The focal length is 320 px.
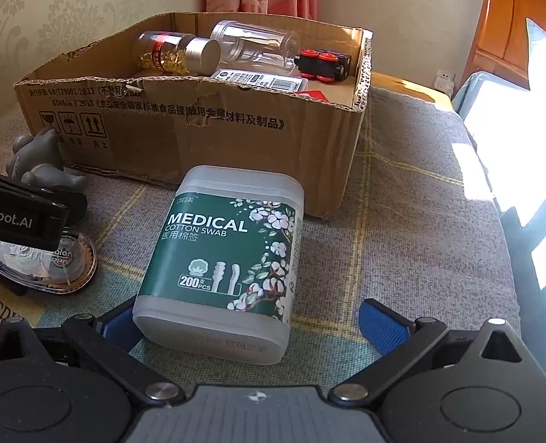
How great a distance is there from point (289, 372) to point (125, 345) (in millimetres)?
73

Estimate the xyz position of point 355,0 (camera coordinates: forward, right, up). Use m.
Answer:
(1.067, 0.353, 0.920)

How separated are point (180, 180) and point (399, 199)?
0.500ft

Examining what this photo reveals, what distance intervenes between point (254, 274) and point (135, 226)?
0.104 m

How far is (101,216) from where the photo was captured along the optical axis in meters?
0.189

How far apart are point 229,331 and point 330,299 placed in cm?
7.2

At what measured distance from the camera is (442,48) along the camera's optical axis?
1102 mm

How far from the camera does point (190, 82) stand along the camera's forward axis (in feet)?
0.480

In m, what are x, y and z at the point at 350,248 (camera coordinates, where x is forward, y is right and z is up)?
(0.186, 0.046, -0.016)

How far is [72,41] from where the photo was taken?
384 millimetres

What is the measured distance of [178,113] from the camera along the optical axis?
6.35 inches

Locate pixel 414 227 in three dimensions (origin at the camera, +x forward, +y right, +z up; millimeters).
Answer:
(201, 95, -4)

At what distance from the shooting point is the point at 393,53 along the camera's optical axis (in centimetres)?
119.0

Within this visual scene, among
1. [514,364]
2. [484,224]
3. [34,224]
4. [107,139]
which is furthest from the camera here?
[484,224]

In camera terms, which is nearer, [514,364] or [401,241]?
[514,364]

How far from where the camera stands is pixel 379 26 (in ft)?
3.683

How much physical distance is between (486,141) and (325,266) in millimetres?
949

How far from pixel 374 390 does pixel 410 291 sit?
124 millimetres

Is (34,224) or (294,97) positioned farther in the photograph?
(294,97)

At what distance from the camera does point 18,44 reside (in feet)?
0.929

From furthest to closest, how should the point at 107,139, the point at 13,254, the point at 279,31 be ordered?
the point at 279,31 → the point at 107,139 → the point at 13,254

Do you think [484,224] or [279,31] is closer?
[484,224]

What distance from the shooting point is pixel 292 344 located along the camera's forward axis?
0.144m
